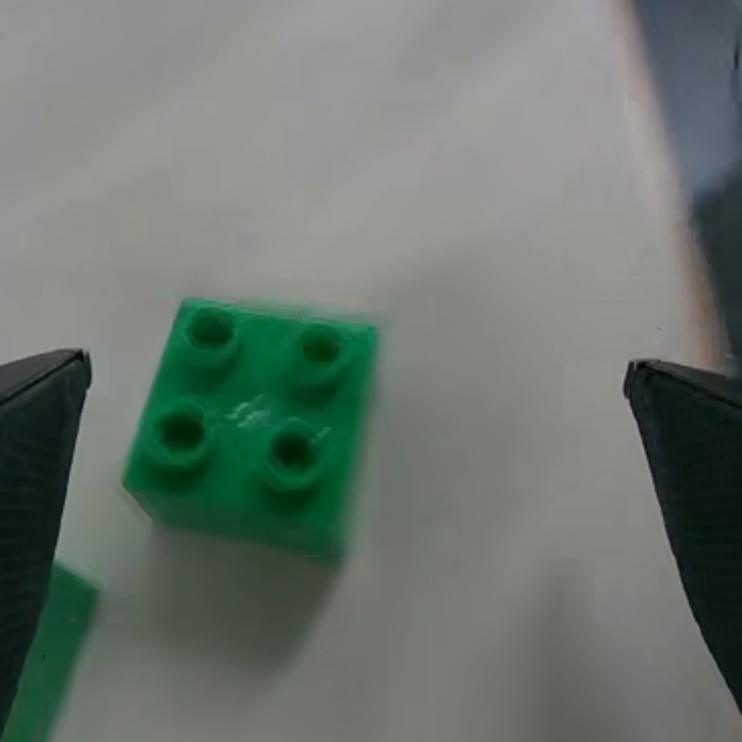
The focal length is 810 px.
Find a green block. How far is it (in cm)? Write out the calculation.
Pixel: (246, 446)
Edge pixels: (230, 536), (273, 311)
Span in pixels = √((273 − 230)² + (536 − 311)²) = 229 px
Physical span ≈ 3.6 cm
Distance from the camera = focal length × physical span / span in pixels = 810 × 3.6 / 229 = 12.7 cm
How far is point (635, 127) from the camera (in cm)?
16.5
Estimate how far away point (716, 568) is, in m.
0.08
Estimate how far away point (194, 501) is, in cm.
11.8
